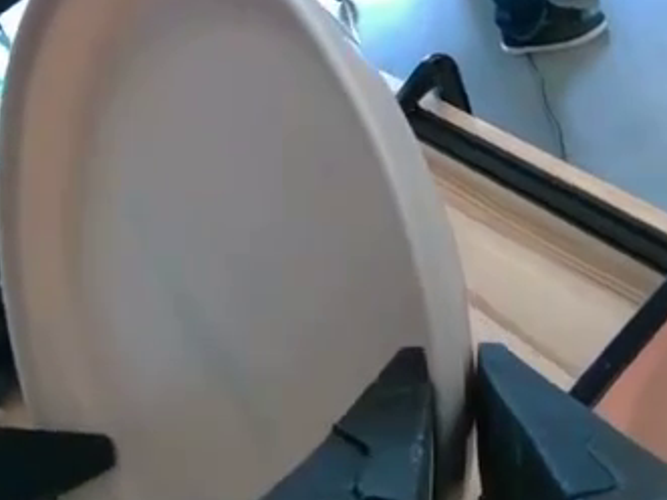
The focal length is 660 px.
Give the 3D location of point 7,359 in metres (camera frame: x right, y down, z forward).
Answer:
(-0.272, 0.092, 0.571)

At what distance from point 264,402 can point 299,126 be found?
0.069 m

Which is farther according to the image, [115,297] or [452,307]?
[115,297]

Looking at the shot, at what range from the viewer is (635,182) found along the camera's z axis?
1.438m

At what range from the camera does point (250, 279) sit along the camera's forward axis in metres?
0.156

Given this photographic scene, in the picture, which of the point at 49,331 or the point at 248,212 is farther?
the point at 49,331

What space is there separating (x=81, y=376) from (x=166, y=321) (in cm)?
5.3

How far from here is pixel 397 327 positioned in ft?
0.395

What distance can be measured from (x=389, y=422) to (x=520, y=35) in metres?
1.867

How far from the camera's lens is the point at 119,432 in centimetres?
21.7

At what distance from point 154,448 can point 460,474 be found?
0.135 metres

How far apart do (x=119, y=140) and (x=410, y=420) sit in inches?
5.42

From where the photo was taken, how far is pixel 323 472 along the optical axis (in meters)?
0.065

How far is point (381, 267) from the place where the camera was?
0.122m

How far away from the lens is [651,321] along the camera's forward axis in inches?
9.30

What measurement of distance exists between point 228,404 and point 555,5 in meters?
1.871

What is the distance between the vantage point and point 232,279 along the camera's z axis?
0.162 meters

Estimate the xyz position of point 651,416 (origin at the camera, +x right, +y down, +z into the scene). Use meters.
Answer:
(0.128, 0.067, 0.250)

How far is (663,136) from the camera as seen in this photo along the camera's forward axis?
148.0 centimetres

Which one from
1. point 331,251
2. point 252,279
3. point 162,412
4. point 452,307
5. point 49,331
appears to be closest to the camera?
point 452,307

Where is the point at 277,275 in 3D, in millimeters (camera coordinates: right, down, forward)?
(-12, 6, 148)

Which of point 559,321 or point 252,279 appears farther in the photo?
point 559,321

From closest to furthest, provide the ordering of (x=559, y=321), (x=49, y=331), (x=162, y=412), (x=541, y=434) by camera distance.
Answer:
(x=541, y=434), (x=162, y=412), (x=49, y=331), (x=559, y=321)
